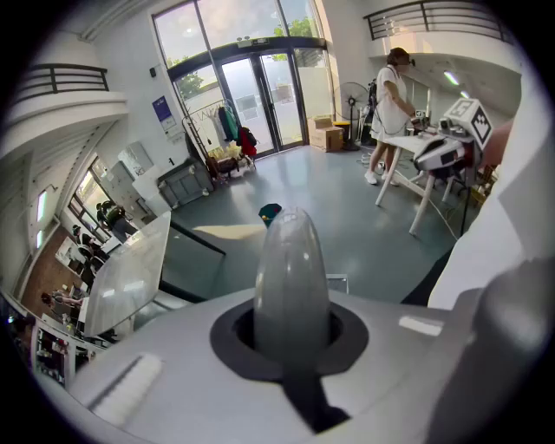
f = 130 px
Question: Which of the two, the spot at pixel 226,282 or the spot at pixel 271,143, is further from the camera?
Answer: It would be the spot at pixel 271,143.

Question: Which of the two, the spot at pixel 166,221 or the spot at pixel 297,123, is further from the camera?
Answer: It would be the spot at pixel 297,123.

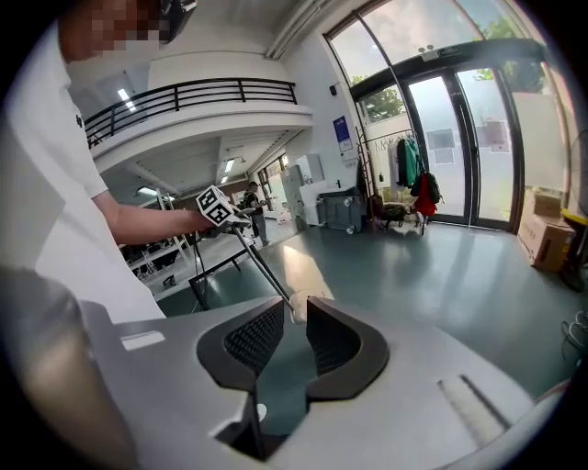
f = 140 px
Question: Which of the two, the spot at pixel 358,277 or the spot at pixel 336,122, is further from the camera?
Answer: It would be the spot at pixel 336,122.

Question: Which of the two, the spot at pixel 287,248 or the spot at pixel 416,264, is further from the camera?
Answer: It would be the spot at pixel 287,248.

